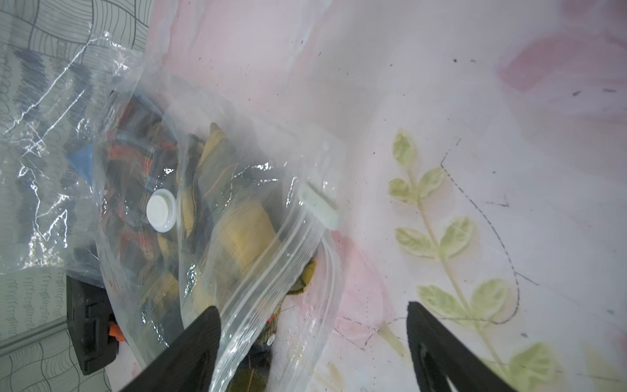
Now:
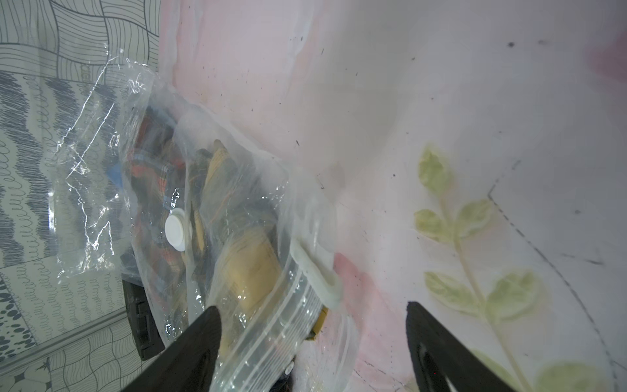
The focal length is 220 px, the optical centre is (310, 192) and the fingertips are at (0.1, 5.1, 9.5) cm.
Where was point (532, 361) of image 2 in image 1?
[469, 284]
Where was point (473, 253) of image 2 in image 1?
[430, 209]
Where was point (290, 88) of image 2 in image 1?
[288, 81]
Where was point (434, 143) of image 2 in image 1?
[404, 128]
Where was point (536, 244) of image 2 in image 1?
[471, 197]
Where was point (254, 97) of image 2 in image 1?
[253, 88]
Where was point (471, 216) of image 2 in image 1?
[429, 180]
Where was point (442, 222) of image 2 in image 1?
[409, 187]
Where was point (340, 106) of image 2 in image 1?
[332, 97]
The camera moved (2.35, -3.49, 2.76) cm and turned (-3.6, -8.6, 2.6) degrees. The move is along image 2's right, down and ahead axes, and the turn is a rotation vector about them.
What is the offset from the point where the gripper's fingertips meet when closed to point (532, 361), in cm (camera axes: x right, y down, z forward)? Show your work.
Same point in image 1: (469, 284)
Lens distortion: small
Corrected for the turn = (469, 284) rotated by (3.6, 8.6, -2.6) degrees = (525, 270)
Parallax in y = 270 - 361 = -91 px
Pixels from centre = 270 - 192 = 78 px
Depth = (focal length * move down - pixels from centre * move ahead) / parallax = (220 * (-3.49) - 78 * 2.76) / (-91) = (-767.8 - 215.28) / (-91) = -983.08 / (-91) = 10.8 cm
Right of the camera ~ 10.9 cm
Down from the camera ~ 7.7 cm
From the fingertips = (right, down, depth) - fingertips = (10.9, 7.7, 10.8) - (0.1, 5.1, 9.5) = (10.8, 2.6, 1.3) cm
Between the fingers? no
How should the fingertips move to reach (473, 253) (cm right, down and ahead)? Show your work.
Same point in image 1: (430, 209)
Lens distortion: small
Corrected for the turn = (430, 209) rotated by (3.6, 8.6, -2.6) degrees = (477, 189)
Parallax in y = 189 - 253 = -64 px
Pixels from centre = 189 - 192 = -3 px
Depth = (focal length * move down - pixels from centre * move ahead) / parallax = (220 * (-3.49) - (-3) * 2.76) / (-64) = (-767.8 - (-8.28)) / (-64) = -759.52 / (-64) = 11.9 cm
Right of the camera ~ 8.9 cm
Down from the camera ~ 3.1 cm
From the fingertips = (right, down, depth) - fingertips = (8.9, 3.1, 11.9) - (0.1, 5.1, 9.5) = (8.8, -2.0, 2.4) cm
Between the fingers? no
